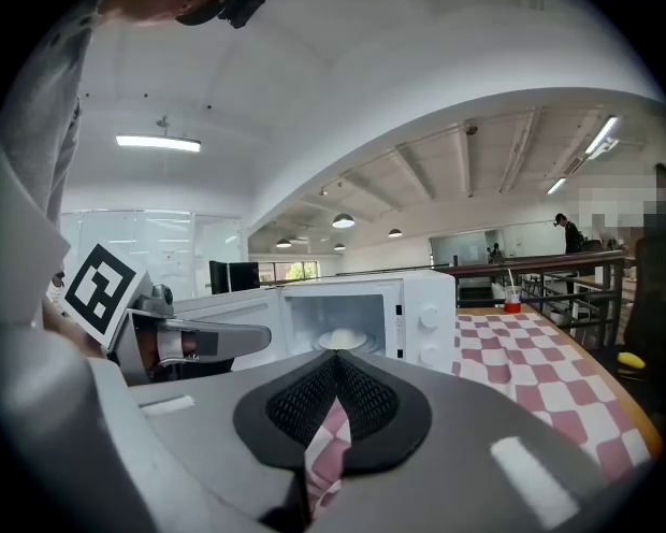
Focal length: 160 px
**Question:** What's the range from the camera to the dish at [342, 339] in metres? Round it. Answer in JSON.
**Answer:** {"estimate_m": 0.5}

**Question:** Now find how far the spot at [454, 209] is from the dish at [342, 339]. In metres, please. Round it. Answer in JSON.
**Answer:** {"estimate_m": 5.6}

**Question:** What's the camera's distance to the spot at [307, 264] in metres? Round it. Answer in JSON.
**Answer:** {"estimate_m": 5.4}

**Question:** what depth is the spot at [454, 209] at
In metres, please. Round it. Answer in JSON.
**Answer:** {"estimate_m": 4.2}

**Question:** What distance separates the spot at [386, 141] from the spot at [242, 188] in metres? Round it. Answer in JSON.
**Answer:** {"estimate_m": 3.0}

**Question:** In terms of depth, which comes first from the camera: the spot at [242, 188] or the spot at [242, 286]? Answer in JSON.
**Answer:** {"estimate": "spot at [242, 286]"}

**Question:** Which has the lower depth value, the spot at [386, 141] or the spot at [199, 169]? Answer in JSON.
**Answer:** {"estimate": "spot at [386, 141]"}

